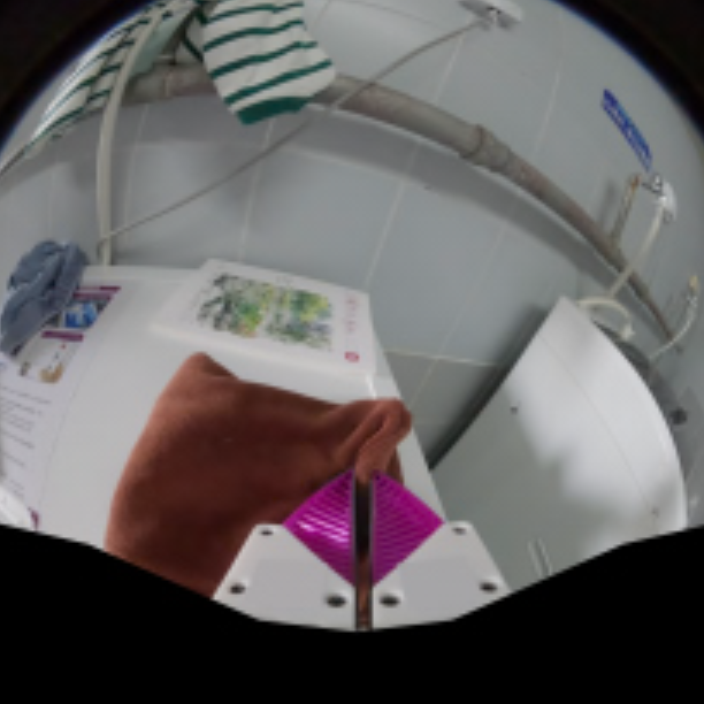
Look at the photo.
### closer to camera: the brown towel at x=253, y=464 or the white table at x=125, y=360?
brown towel

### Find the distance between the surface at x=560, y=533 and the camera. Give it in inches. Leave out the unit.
13.3

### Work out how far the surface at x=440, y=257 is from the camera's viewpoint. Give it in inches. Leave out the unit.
18.2

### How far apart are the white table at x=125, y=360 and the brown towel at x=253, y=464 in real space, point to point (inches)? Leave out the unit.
6.9

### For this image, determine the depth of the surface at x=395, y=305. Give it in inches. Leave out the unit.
20.1

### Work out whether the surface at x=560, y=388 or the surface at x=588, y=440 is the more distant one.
surface at x=560, y=388

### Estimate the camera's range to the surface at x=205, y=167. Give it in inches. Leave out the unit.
12.2

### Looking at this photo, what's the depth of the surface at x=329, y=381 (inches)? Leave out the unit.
11.2

